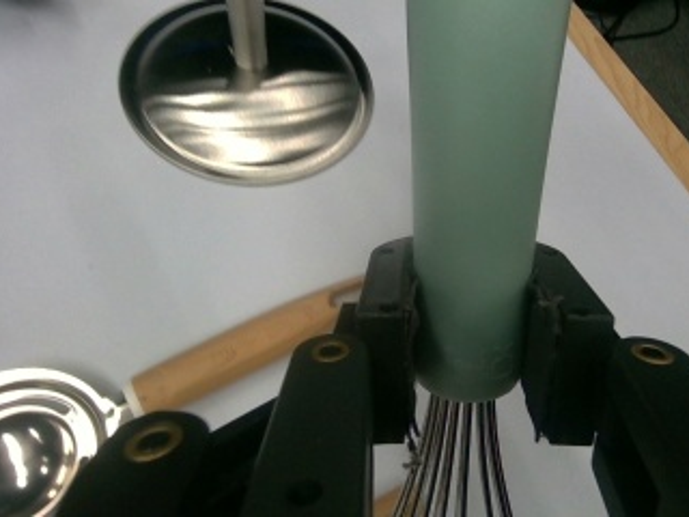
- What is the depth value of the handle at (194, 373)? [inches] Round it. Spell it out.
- eight inches
